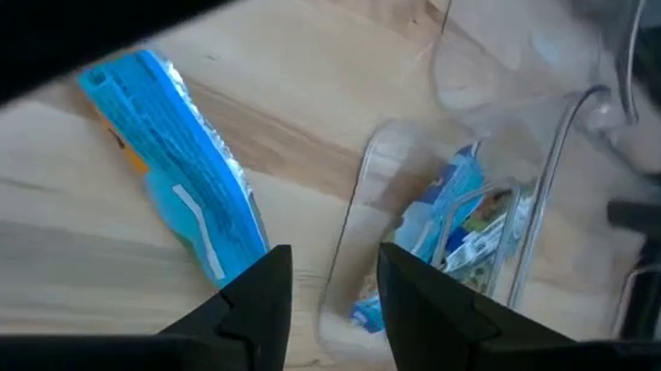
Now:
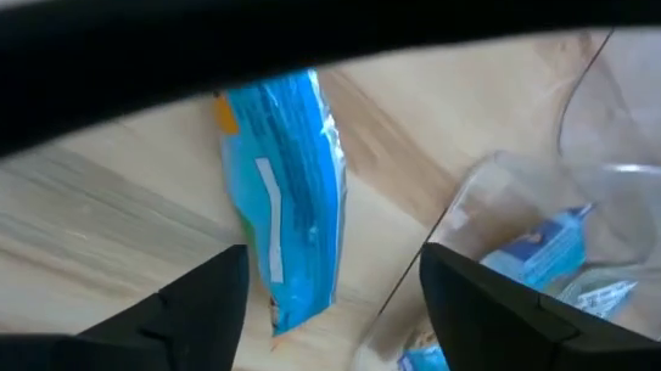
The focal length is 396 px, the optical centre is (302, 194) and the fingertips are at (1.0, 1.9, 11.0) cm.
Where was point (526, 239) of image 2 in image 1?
[433, 184]
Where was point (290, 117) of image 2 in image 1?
[184, 147]
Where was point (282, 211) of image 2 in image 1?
[206, 222]
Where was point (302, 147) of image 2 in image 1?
[201, 167]
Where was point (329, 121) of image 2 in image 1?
[218, 141]
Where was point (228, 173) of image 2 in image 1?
[156, 204]
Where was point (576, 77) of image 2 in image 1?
[435, 41]
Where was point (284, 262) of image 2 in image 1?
[221, 261]
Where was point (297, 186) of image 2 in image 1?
[209, 198]
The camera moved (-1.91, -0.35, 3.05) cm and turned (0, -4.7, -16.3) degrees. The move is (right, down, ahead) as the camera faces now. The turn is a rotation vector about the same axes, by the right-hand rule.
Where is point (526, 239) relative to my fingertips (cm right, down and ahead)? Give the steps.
In image 1: (433, 184)
Lens distortion: small
Corrected for the turn = (433, 184) rotated by (0, 4.7, 16.3) degrees = (467, 227)
Shift in x = 467 - 526 = -59 px
Pixels from centre = 467 - 302 = 165 px
Depth = (focal length · move right - pixels from centre · move ahead) / shift = (396 · (-1.91) - 165 · 3.05) / (-59) = (-756.36 - 503.25) / (-59) = -1259.61 / (-59) = 21.3 cm
Right of the camera = (x - centre x) · depth / focal length = (526 - 302) · 21.3 / 396 = 12.0 cm
Down from the camera = (y - centre y) · depth / focal length = (239 - 194) · 21.3 / 396 = 2.4 cm
Offset = (right, down, depth) - fingertips = (12.0, 2.4, 21.3) - (1.0, 1.9, 11.0) = (11.0, 0.5, 10.3) cm
Between the fingers? no
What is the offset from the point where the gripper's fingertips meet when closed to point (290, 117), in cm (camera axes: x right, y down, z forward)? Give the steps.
In image 1: (184, 147)
Lens distortion: small
Corrected for the turn = (184, 147) rotated by (0, 4.7, 16.3) degrees = (236, 122)
Shift in x = 236 - 290 = -54 px
Pixels from centre = 236 - 302 = -66 px
Depth = (focal length · move right - pixels from centre · move ahead) / shift = (396 · (-1.91) - (-66) · 3.05) / (-54) = (-756.36 - (-201.3)) / (-54) = -555.06 / (-54) = 10.3 cm
Right of the camera = (x - centre x) · depth / focal length = (290 - 302) · 10.3 / 396 = -0.3 cm
Down from the camera = (y - centre y) · depth / focal length = (117 - 194) · 10.3 / 396 = -2.0 cm
Offset = (right, down, depth) - fingertips = (-0.3, -2.0, 10.3) - (1.0, 1.9, 11.0) = (-1.3, -3.9, -0.7) cm
Between the fingers? no
